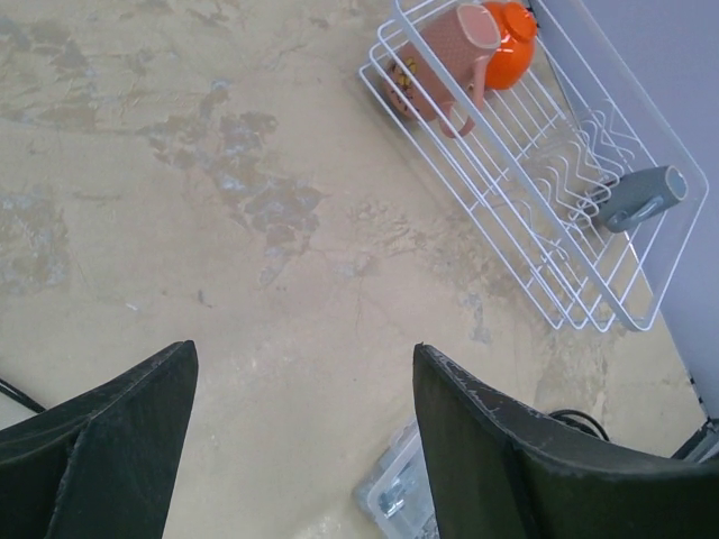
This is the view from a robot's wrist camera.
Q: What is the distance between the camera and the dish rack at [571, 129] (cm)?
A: The depth is 71.4 centimeters.
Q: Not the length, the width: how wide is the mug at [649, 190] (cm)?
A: That'd be about 6.4 centimeters.
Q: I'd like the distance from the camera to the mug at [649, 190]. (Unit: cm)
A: That's 58.4 centimeters.
